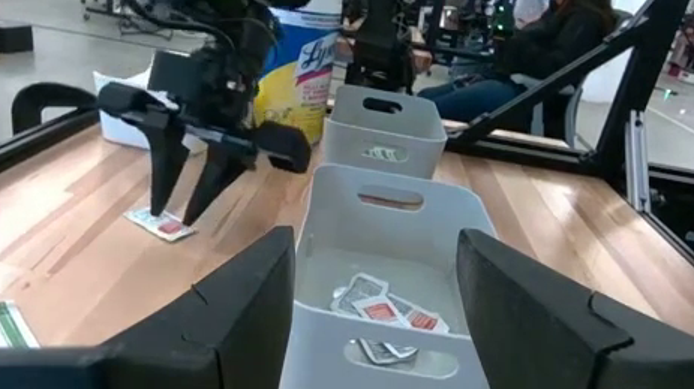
Which one is deeper in the image, the spot at (36,68) or the spot at (209,29)?
Answer:
the spot at (36,68)
Need to know how much deeper the spot at (33,202) is than the spot at (363,335). Measure in centimeters.
Answer:
18.9 centimeters
closest to cam between the spot at (86,172) and the spot at (496,302)?
Answer:
the spot at (496,302)
What's the distance to the spot at (267,271) from the camera position in centimeters?
Answer:
8.2 centimeters
